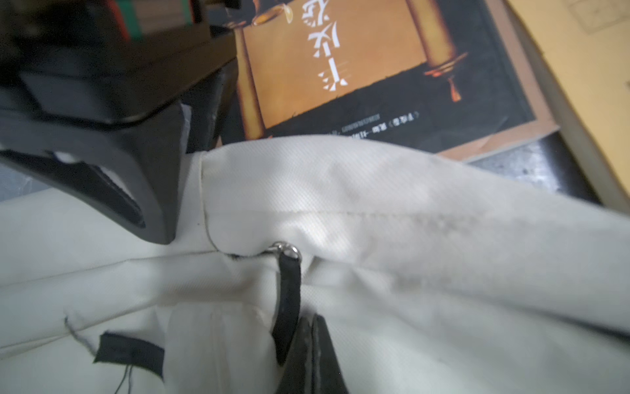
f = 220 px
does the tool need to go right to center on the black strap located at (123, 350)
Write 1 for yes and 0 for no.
0
